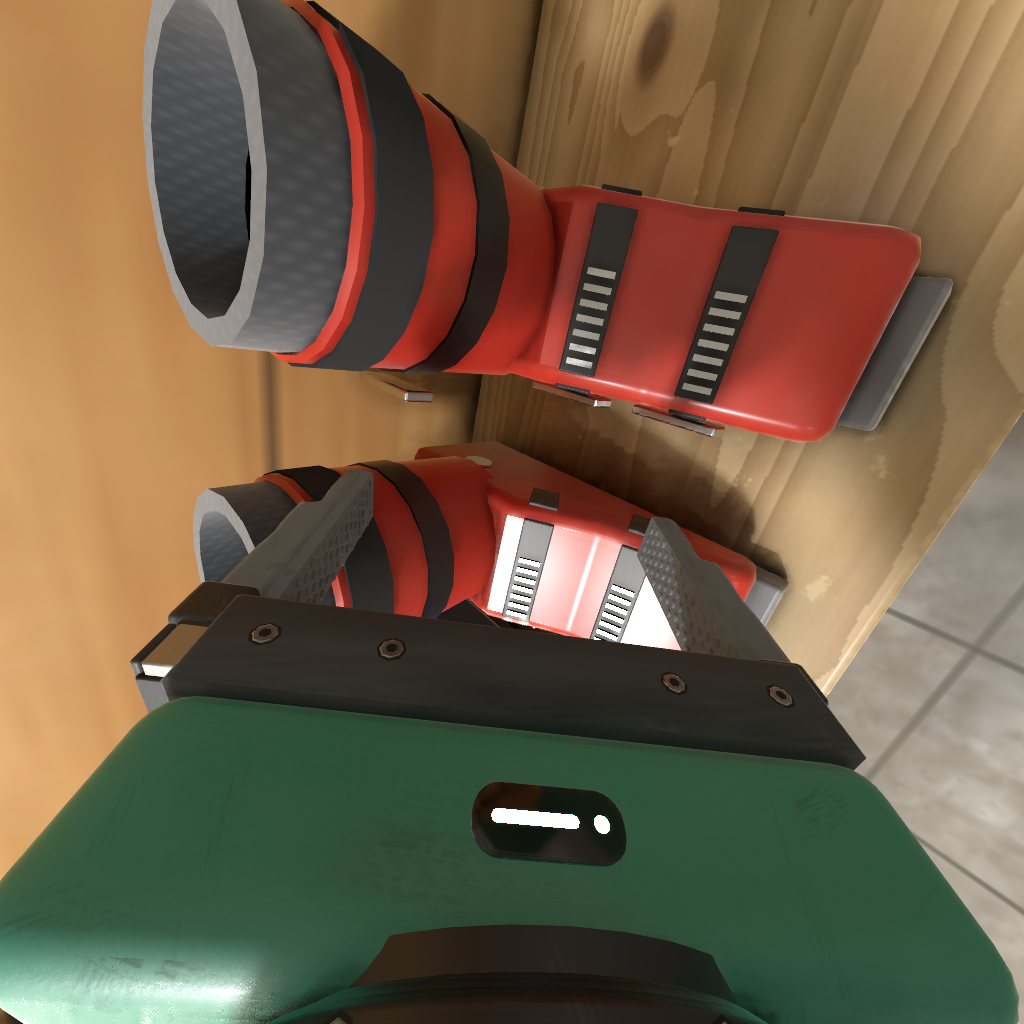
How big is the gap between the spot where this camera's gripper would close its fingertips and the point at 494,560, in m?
0.119

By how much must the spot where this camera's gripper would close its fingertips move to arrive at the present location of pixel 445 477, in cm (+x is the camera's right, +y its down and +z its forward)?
(-4.3, -2.4, 9.8)

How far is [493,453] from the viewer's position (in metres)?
0.352

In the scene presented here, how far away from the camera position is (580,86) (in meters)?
0.314

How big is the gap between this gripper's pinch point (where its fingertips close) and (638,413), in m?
0.136

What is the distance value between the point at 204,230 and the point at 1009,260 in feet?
1.171

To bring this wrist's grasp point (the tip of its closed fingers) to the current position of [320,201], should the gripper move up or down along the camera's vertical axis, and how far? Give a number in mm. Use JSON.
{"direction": "up", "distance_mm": 94}

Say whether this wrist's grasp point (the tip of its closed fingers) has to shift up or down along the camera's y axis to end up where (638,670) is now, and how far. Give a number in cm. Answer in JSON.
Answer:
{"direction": "down", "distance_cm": 2.8}

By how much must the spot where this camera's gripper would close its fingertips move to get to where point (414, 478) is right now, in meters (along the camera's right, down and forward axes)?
(-0.059, -0.022, 0.078)

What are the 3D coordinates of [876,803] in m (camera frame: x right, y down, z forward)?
(0.053, 0.043, 0.059)

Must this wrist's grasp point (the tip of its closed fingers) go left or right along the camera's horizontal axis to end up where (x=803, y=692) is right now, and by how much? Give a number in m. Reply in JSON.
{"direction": "right", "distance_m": 0.055}

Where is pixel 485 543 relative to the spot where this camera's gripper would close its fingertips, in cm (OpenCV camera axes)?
(-1.8, 1.9, 10.1)

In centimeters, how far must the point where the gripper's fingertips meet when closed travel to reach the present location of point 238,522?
11.9

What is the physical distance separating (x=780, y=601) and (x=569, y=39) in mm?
449

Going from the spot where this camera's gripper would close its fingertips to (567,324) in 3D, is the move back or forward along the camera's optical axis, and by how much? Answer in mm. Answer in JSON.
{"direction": "forward", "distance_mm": 52}

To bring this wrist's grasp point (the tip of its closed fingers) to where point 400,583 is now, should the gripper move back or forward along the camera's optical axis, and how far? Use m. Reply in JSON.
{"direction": "forward", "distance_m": 0.048}

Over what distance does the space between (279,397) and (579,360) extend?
9.67 inches

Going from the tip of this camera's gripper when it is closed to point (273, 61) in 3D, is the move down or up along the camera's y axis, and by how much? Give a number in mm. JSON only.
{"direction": "up", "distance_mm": 120}

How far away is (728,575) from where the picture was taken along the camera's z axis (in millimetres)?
237

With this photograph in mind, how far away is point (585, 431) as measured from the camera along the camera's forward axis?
1.170 ft
